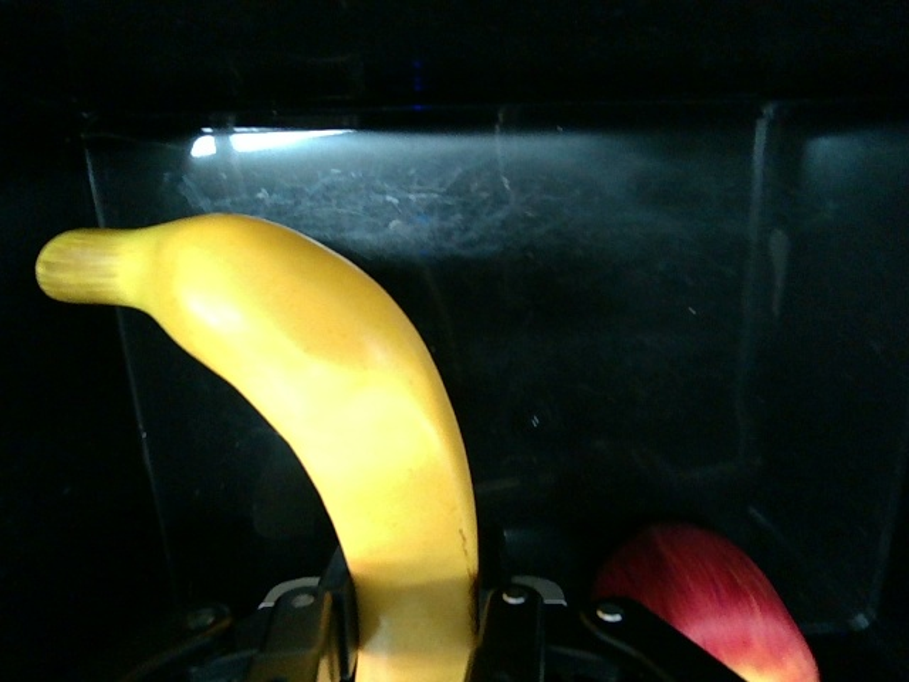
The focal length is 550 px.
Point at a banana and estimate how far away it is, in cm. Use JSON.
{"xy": [266, 306], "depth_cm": 10.9}
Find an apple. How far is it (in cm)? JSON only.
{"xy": [679, 569], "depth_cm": 19.2}
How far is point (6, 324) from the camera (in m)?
0.145
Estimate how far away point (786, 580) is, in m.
0.234
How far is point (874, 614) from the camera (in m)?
0.240
